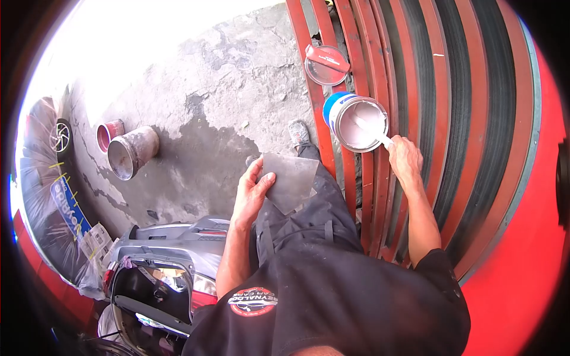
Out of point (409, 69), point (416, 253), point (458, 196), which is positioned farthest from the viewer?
point (409, 69)

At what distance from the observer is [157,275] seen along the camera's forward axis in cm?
113.2

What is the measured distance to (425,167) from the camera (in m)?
0.705

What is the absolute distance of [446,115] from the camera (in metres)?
0.374

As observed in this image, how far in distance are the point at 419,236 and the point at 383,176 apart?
0.521 m

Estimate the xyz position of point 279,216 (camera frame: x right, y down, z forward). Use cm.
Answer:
(-6.4, 12.8, 74.5)

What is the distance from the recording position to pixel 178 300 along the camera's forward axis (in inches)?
46.74

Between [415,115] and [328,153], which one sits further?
[328,153]

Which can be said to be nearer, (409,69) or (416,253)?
(416,253)

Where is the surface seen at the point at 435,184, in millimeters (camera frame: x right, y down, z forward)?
(502, -1, 517)

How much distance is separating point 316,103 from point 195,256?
37.72 inches

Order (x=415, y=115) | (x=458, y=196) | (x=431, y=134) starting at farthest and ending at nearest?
(x=431, y=134) → (x=415, y=115) → (x=458, y=196)

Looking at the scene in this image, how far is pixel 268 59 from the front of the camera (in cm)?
88.6

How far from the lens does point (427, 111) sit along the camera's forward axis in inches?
22.77

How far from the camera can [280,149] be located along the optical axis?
4.075 ft

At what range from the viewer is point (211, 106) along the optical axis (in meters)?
1.029

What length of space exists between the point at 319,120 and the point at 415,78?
0.398 meters

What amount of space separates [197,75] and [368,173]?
1171 millimetres

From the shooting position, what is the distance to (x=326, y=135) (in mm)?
695

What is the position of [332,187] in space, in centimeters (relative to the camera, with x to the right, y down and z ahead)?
(13.5, 1.0, 64.8)

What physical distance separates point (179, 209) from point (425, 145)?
1932 mm

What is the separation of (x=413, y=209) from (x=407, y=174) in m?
0.083

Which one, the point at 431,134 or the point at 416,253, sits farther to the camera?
the point at 431,134
